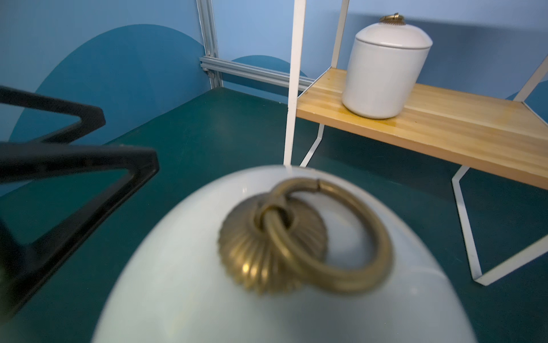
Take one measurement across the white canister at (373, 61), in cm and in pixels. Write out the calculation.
Real size ≈ 7.8 cm
Opposite edges: (351, 52), (416, 80)
Size in the image = √((416 − 351)² + (80 − 52)²) = 71 px
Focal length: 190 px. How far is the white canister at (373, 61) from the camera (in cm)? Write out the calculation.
Distance = focal length × real size / size in the image = 190 × 7.8 / 71 = 20.9 cm
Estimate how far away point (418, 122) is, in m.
0.260
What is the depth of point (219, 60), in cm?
67.1
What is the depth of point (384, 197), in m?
0.377
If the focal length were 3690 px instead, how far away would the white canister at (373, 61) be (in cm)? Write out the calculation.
Distance = focal length × real size / size in the image = 3690 × 7.8 / 71 = 405.4 cm
